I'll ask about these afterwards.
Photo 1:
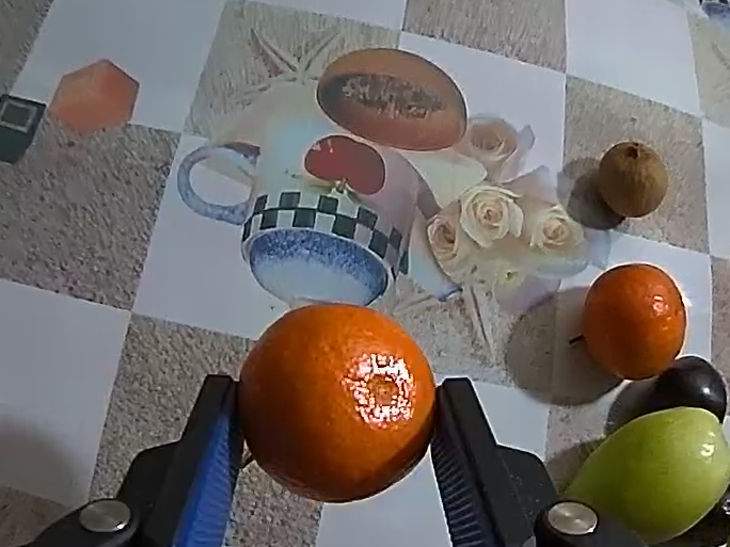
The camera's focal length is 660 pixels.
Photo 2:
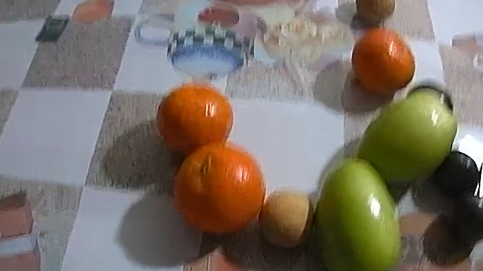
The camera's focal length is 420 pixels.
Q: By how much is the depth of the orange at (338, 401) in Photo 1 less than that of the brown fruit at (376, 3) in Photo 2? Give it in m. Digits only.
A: 0.117
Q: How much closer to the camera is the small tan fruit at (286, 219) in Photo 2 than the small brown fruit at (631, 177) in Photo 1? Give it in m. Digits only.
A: 0.032
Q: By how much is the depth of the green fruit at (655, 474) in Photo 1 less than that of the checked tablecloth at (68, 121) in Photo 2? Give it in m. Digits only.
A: 0.080
